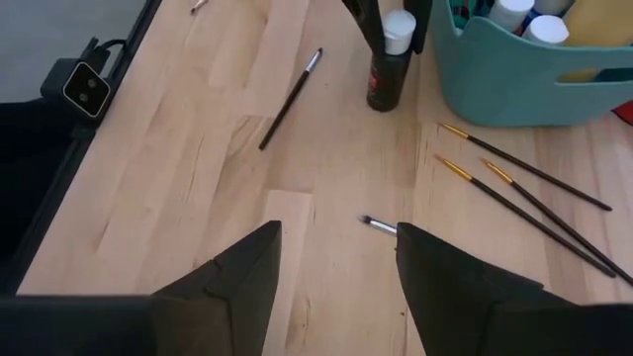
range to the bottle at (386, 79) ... 27.7cm
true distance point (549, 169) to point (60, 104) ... 46.7cm
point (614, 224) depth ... 27.3cm
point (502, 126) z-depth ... 30.5cm
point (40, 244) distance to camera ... 29.5cm
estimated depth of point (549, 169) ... 29.6cm
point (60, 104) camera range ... 30.6cm
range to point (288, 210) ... 29.4cm
